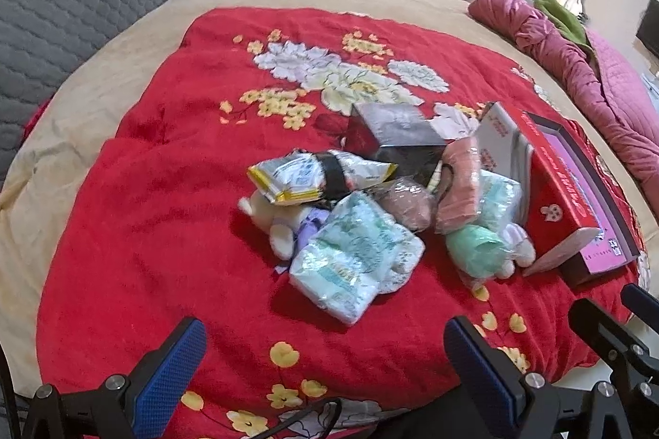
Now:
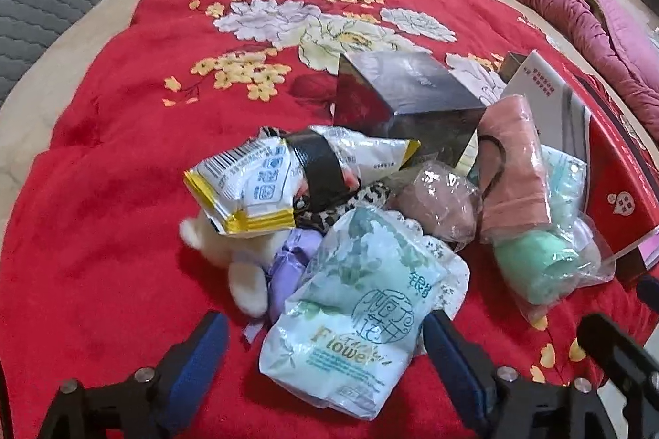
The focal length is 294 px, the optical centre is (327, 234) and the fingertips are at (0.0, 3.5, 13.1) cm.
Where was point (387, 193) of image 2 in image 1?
[372, 194]
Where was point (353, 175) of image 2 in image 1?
[352, 182]
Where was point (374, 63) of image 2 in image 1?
[373, 112]
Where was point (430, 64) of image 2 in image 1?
[413, 114]
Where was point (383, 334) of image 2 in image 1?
[363, 266]
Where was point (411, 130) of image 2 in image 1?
[393, 158]
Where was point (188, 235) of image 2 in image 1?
[245, 205]
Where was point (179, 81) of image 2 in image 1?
[231, 105]
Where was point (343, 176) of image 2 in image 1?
[345, 181]
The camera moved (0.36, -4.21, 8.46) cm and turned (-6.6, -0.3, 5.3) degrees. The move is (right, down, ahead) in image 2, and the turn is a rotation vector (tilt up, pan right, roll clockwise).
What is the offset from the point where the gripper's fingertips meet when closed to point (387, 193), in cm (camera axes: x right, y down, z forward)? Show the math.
Same point in image 1: (372, 194)
Lens distortion: small
Without the rotation = (372, 194) rotated by (6.6, 0.3, -5.3) degrees = (369, 155)
Disparity in y = 155 - 193 = -38 px
Pixels from centre = 155 - 234 = -79 px
Depth = (focal length × move down - pixels from centre × move ahead) / disparity = (294 × (-4.21) - (-79) × 8.46) / (-38) = (-1237.74 - (-668.34)) / (-38) = -569.4 / (-38) = 15.0 cm
Right of the camera = (x - centre x) × depth / focal length = (387 - 327) × 15.0 / 294 = 3.1 cm
Down from the camera = (y - centre y) × depth / focal length = (193 - 234) × 15.0 / 294 = -2.1 cm
From the fingertips = (right, down, depth) - fingertips = (3.1, -2.1, 15.0) - (0.0, 3.5, 13.1) = (3.1, -5.6, 1.9) cm
Is that point where the fingertips would close? no
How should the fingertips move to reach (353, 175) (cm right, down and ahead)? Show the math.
Same point in image 1: (352, 182)
Lens distortion: small
Without the rotation = (352, 182) rotated by (6.6, 0.3, -5.3) degrees = (348, 144)
Disparity in y = 144 - 175 = -31 px
Pixels from centre = 144 - 234 = -90 px
Depth = (focal length × move down - pixels from centre × move ahead) / disparity = (294 × (-4.21) - (-90) × 8.46) / (-31) = (-1237.74 - (-761.4)) / (-31) = -476.34 / (-31) = 15.4 cm
Right of the camera = (x - centre x) × depth / focal length = (353 - 327) × 15.4 / 294 = 1.4 cm
Down from the camera = (y - centre y) × depth / focal length = (175 - 234) × 15.4 / 294 = -3.1 cm
From the fingertips = (right, down, depth) - fingertips = (1.4, -3.1, 15.4) - (0.0, 3.5, 13.1) = (1.4, -6.6, 2.3) cm
Is that point where the fingertips would close? no
